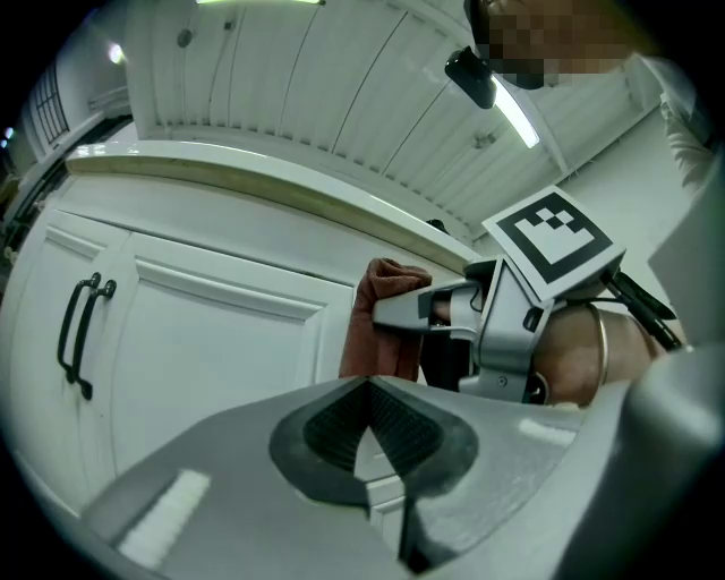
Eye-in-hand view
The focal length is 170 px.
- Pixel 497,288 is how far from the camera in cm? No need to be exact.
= 8
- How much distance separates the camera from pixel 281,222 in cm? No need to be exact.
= 20
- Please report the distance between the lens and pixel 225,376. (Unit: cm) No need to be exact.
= 12
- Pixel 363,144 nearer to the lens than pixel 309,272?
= No.
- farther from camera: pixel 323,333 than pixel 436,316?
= Yes.
